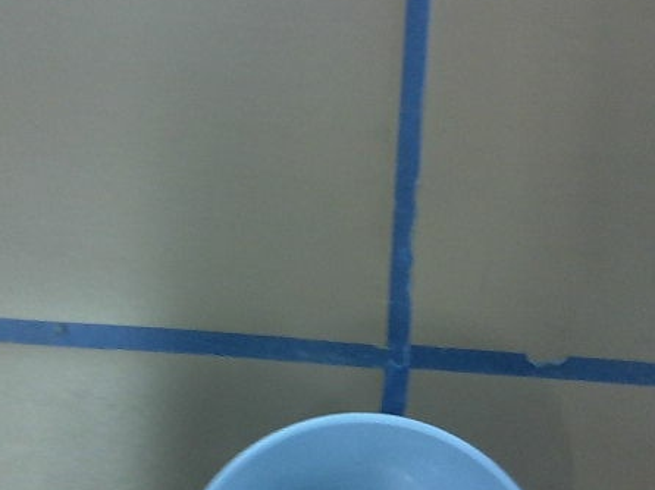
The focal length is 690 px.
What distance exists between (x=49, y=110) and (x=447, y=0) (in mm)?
157

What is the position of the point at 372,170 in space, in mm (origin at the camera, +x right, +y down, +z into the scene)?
(17, -29, 268)

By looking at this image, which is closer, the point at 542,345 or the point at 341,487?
the point at 341,487

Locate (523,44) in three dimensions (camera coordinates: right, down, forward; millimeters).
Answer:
(75, -77, 269)

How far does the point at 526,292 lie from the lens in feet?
0.889

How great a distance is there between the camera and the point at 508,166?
270 millimetres

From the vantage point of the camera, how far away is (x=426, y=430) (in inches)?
8.92

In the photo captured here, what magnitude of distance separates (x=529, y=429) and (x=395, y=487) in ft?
0.208

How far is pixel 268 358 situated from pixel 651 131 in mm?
174

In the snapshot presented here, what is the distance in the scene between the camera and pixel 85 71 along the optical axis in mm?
263

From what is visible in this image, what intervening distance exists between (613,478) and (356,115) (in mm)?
178

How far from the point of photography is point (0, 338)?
26.2 centimetres

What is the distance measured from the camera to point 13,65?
26.2 cm

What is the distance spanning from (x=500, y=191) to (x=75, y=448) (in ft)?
0.635

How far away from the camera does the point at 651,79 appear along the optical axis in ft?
0.891

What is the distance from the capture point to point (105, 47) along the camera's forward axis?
0.263m

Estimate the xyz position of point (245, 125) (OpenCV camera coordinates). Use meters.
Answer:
(-0.031, -0.046, 0.266)

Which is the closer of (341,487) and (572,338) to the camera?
(341,487)

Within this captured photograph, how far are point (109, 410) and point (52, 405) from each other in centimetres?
2.2

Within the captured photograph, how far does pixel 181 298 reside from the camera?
0.871 feet
